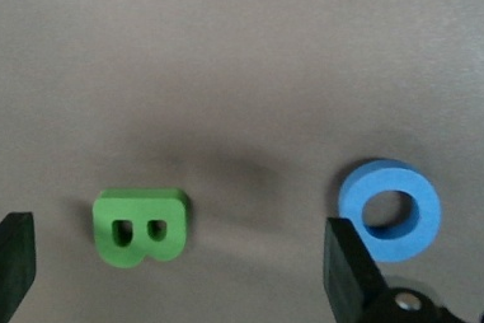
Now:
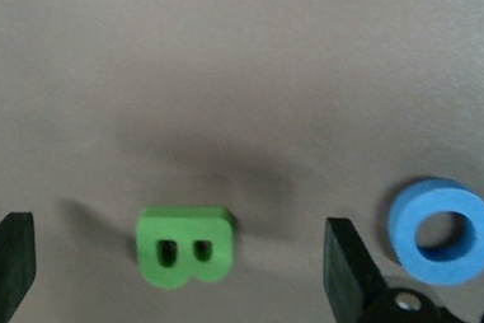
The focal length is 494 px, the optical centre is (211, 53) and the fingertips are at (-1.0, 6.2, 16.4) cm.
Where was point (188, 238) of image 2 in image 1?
[143, 218]
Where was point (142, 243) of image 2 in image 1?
[99, 223]
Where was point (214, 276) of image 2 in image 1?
[168, 255]
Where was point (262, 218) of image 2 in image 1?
[218, 199]
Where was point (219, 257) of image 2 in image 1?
[173, 236]
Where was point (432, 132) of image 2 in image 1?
[381, 115]
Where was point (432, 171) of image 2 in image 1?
[379, 152]
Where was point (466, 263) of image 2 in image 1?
[411, 241]
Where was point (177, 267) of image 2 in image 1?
[132, 246]
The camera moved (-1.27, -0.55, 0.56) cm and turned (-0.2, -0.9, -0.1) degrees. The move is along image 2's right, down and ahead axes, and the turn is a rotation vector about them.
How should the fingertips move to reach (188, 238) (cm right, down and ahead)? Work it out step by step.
Same point in image 1: (143, 218)
Lens distortion: small
Corrected for the turn = (143, 218) rotated by (0.2, 0.9, 0.1) degrees = (151, 216)
Parallax in x = 151 − 188 = -37 px
Pixels from centre = 151 − 211 = -60 px
Depth = (focal length × move right − pixels from centre × move ahead) / parallax = (494 × (-1.27) − (-60) × 0.56) / (-37) = (-627.38 − (-33.6)) / (-37) = -593.78 / (-37) = 16.0 cm
Right of the camera = (x − centre x) × depth / focal length = (188 − 211) × 16.0 / 494 = -0.7 cm
Down from the camera = (y − centre y) × depth / focal length = (238 − 53) × 16.0 / 494 = 6.0 cm
From the fingertips = (right, down, depth) − fingertips = (-0.7, 6.0, 16.0) − (-1.0, 6.2, 16.4) = (0.3, -0.2, -0.4) cm
Between the fingers? yes
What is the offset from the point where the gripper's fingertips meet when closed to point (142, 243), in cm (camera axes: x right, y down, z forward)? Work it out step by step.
Same point in image 1: (99, 223)
Lens distortion: small
Corrected for the turn = (99, 223) rotated by (0.2, 0.9, 0.1) degrees = (107, 220)
Parallax in x = 107 − 142 = -35 px
Pixels from centre = 107 − 211 = -104 px
Depth = (focal length × move right − pixels from centre × move ahead) / parallax = (494 × (-1.27) − (-104) × 0.56) / (-35) = (-627.38 − (-58.24)) / (-35) = -569.14 / (-35) = 16.3 cm
Right of the camera = (x − centre x) × depth / focal length = (142 − 211) × 16.3 / 494 = -2.3 cm
Down from the camera = (y − centre y) × depth / focal length = (243 − 53) × 16.3 / 494 = 6.3 cm
From the fingertips = (right, down, depth) − fingertips = (-2.3, 6.3, 16.3) − (-1.0, 6.2, 16.4) = (-1.3, 0.1, -0.1) cm
Between the fingers? yes
